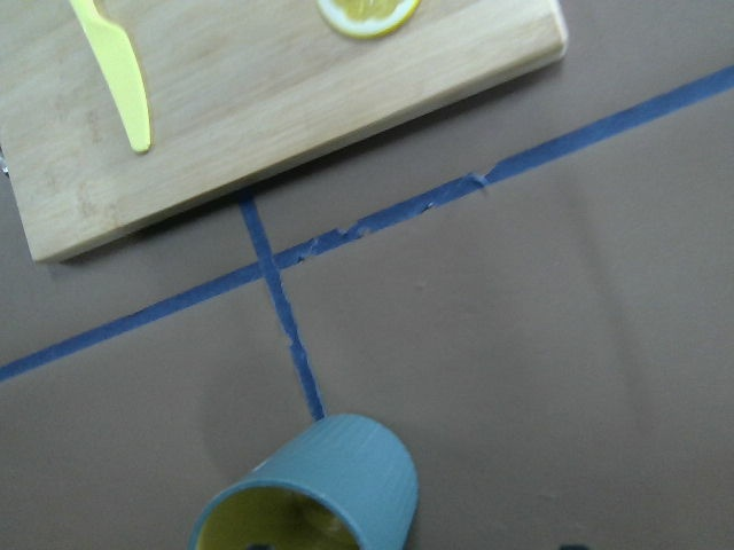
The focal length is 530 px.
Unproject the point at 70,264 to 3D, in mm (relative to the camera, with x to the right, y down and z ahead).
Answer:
(-195, -6, 346)

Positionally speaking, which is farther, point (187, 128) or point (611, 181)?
point (187, 128)

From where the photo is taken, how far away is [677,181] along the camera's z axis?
254mm

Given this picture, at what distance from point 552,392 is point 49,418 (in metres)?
0.322

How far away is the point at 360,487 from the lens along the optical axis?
0.773 feet

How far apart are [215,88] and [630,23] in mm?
218

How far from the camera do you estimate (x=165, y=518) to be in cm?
33.6

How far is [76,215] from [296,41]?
171 millimetres

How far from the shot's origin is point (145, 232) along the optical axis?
1.084 feet

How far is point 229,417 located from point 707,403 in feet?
0.844

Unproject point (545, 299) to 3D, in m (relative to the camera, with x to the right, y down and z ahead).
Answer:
(0.091, 0.014, 0.272)

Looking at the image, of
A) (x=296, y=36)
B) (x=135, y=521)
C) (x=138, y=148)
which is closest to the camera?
(x=296, y=36)

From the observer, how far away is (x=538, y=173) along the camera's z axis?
0.887 ft

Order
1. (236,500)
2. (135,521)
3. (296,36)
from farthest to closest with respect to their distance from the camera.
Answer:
(135,521) → (296,36) → (236,500)

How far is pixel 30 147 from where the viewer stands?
33.2 cm

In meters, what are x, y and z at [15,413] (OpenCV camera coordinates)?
(-0.243, 0.096, 0.363)

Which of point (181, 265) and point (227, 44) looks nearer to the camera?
point (227, 44)

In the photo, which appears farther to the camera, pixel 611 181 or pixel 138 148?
pixel 138 148

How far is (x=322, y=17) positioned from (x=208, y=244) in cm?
14.4

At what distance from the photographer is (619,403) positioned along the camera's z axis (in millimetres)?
265

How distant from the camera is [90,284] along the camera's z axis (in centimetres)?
34.3

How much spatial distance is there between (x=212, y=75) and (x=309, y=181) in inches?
3.14

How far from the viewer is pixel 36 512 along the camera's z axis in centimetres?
36.2
